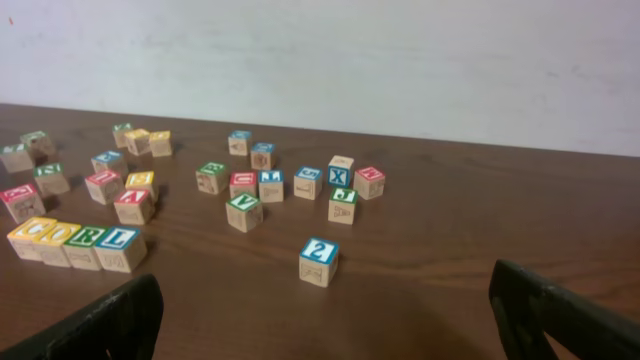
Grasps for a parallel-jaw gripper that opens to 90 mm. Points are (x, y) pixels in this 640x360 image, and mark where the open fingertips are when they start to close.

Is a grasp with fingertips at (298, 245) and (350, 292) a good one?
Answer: Yes

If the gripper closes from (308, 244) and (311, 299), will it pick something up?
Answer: Yes

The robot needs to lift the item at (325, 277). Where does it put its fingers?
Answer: [[294, 260], [345, 276]]

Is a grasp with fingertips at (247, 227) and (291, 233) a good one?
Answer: No

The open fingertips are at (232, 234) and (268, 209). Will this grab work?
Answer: Yes

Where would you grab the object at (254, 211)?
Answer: [[225, 214], [266, 218]]

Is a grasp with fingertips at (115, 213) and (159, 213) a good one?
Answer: Yes

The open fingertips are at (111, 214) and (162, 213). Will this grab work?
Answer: Yes

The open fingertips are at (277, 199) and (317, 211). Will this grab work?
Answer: No

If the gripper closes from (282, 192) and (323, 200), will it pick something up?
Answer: No

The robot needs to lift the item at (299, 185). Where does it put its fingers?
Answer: [[290, 184], [327, 193]]

